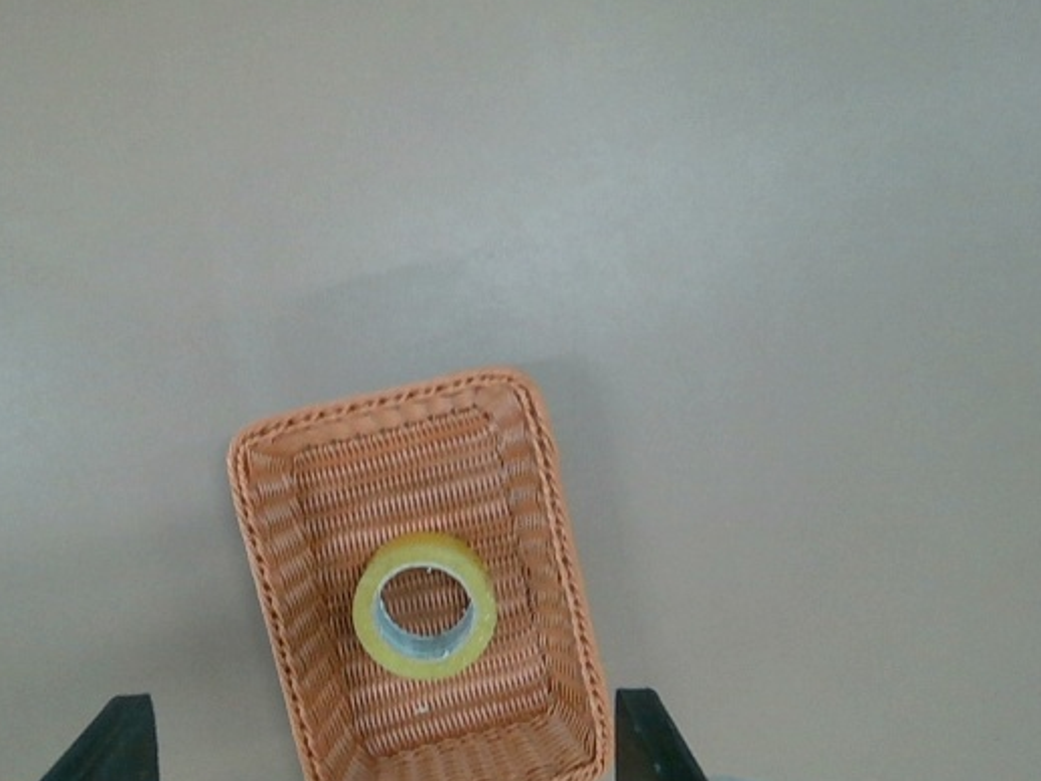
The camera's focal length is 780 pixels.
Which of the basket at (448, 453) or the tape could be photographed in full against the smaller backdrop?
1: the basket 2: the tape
2
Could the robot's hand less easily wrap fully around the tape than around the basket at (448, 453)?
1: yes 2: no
2
